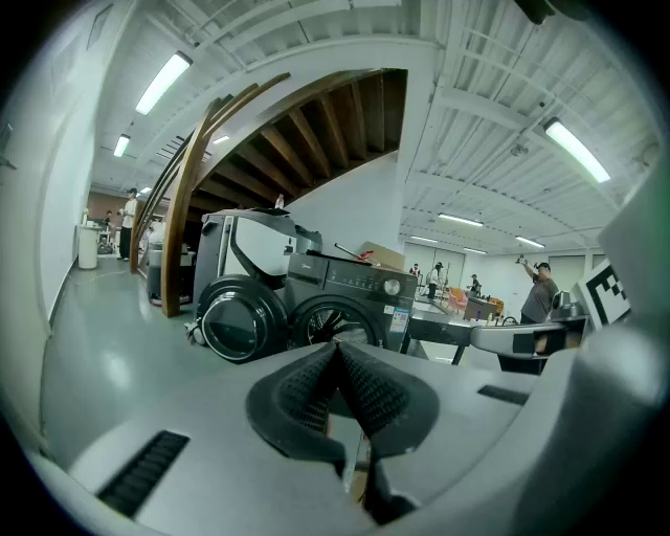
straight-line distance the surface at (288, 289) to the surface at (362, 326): 0.4m
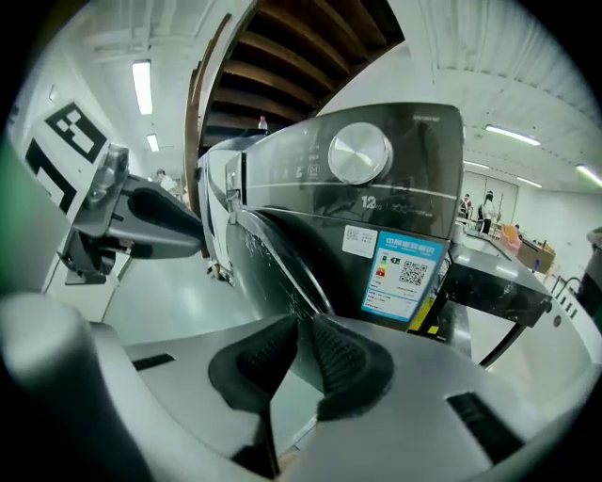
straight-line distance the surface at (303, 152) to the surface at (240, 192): 0.2m
